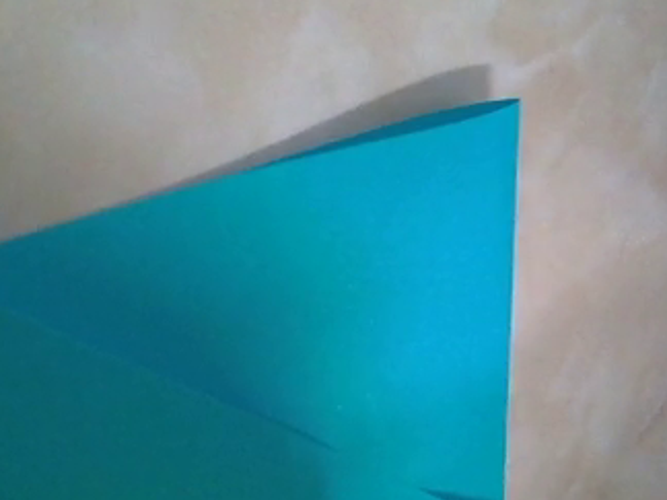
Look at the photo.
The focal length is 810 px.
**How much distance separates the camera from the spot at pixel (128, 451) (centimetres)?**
Roughly 7 centimetres

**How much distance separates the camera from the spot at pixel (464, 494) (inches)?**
Roughly 4 inches

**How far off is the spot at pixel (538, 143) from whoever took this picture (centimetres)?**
Roughly 10 centimetres

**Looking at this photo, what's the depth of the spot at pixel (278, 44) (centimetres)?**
Roughly 7 centimetres

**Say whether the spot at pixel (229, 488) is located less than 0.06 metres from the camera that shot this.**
No

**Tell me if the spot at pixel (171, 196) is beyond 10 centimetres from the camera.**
No

